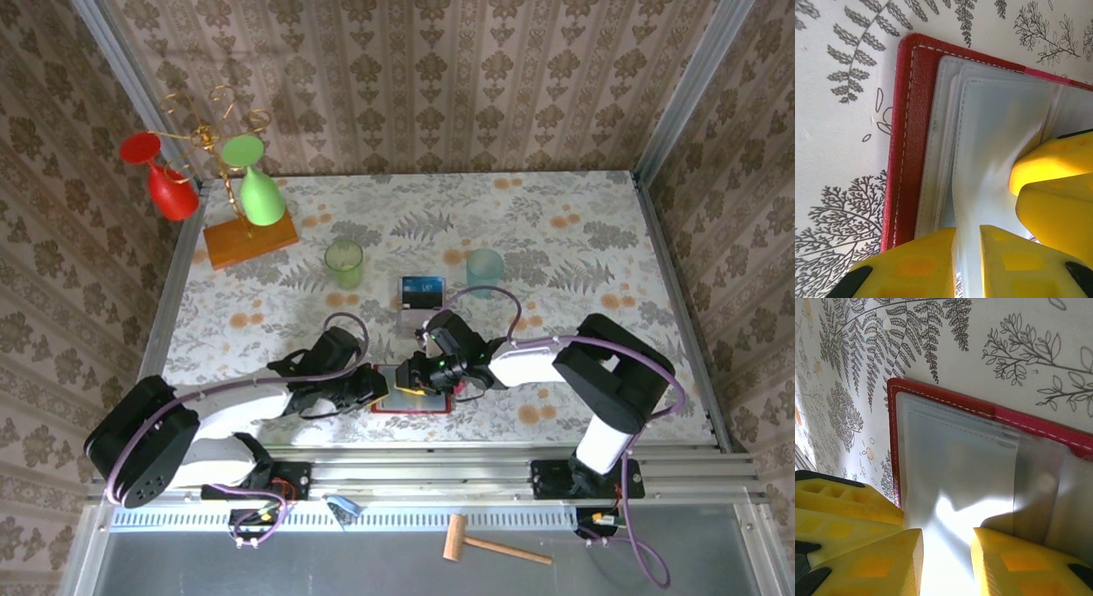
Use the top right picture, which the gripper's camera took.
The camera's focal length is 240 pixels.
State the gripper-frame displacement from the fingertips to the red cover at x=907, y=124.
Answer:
Left 20 millimetres, up 45 millimetres, forward 4 millimetres
